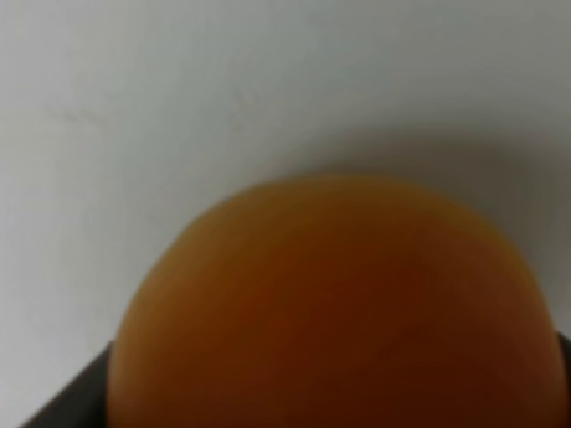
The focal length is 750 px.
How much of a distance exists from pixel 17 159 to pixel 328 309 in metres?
0.069

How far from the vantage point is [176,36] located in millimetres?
121

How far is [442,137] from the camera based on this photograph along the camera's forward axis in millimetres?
123

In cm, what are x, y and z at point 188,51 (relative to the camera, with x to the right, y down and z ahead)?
(-1.6, -2.7, 12.2)

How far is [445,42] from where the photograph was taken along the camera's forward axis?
0.386 ft

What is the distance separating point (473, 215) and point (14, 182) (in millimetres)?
79

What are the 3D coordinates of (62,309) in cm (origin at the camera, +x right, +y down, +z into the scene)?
(-4.1, 1.7, 14.0)

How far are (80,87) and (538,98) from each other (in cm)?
7.5

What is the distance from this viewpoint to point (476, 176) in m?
0.124

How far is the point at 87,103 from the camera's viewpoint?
0.415 feet

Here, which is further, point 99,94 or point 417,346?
point 99,94

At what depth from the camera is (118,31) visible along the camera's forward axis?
122 millimetres

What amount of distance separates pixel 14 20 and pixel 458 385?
0.294 feet

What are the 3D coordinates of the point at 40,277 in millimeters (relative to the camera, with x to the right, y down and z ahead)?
(-44, 11, 138)

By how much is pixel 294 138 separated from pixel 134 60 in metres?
0.029

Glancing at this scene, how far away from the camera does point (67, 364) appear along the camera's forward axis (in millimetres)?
144

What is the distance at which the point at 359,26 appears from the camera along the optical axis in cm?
11.8

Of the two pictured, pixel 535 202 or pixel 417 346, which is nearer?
pixel 417 346

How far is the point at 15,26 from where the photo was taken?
0.123 metres

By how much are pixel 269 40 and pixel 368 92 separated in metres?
0.018
